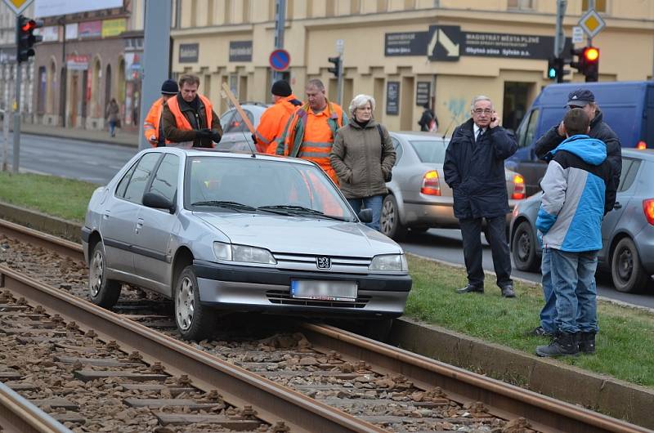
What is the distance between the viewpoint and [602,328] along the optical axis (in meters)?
10.6

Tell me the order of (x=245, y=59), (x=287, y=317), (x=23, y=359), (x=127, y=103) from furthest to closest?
(x=127, y=103)
(x=245, y=59)
(x=287, y=317)
(x=23, y=359)

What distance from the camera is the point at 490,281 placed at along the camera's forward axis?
564 inches

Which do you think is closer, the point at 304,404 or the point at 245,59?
the point at 304,404

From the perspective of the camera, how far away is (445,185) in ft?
64.6

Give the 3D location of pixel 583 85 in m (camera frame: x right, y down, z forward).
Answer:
(4.10, -2.10, 23.72)

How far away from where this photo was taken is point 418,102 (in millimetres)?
47812

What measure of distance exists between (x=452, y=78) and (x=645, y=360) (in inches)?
1513

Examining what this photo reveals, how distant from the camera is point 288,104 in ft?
50.1

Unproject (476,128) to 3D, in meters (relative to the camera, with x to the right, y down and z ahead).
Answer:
(1.26, -0.74, 12.48)

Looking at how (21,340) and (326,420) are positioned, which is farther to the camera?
(21,340)

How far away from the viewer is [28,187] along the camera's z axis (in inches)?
989

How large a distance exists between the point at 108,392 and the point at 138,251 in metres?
3.18

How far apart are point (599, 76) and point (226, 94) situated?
35945 mm

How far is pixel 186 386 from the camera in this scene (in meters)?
8.67

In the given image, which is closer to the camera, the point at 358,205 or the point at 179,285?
the point at 179,285

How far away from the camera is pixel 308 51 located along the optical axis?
5569 cm

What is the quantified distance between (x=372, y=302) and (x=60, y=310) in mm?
2652

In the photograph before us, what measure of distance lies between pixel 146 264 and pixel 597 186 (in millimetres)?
3638

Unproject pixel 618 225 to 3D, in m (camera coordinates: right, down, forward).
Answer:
(2.99, 0.09, 15.20)

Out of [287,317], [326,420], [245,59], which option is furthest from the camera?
[245,59]

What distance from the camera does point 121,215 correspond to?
1194cm

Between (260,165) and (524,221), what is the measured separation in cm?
607
